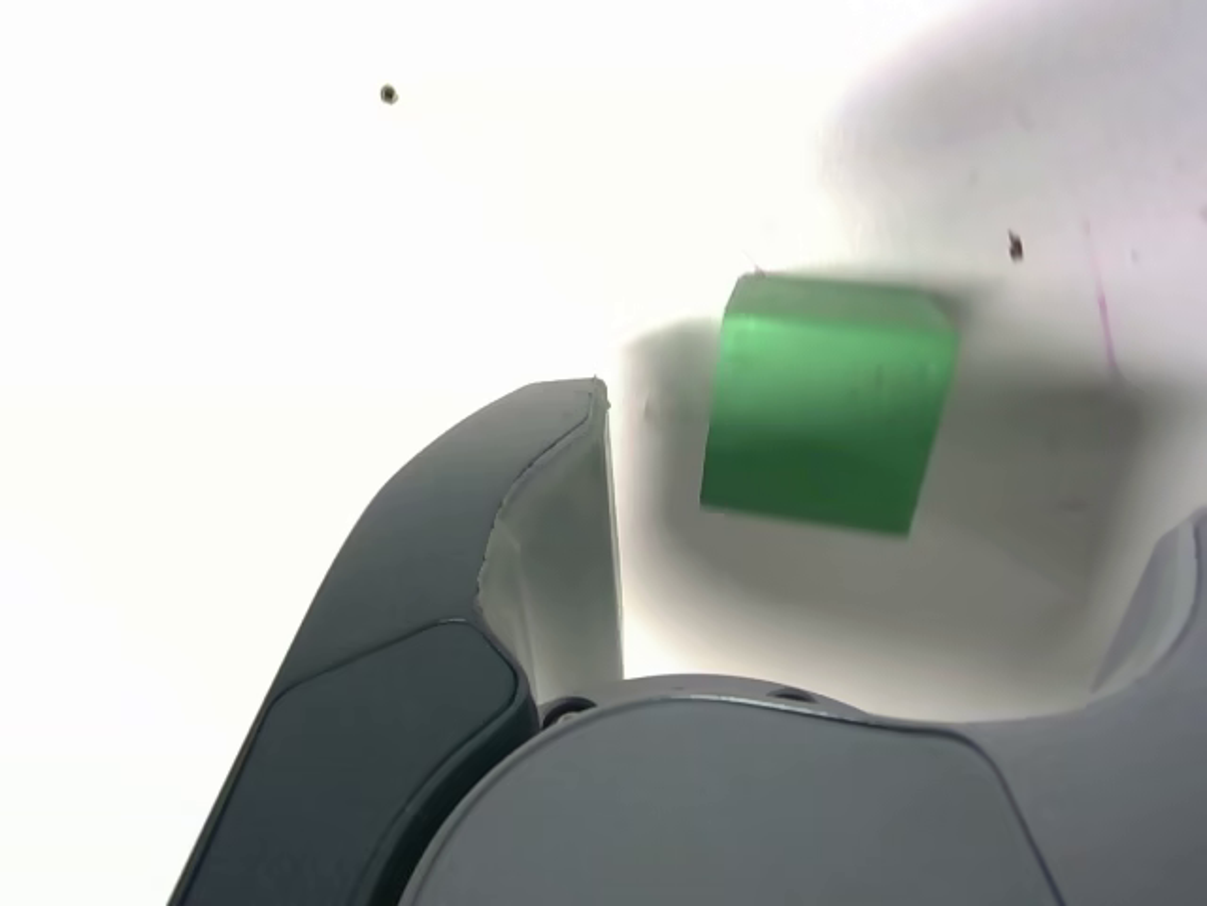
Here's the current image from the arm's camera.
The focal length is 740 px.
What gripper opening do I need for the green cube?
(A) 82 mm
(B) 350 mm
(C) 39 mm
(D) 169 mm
C
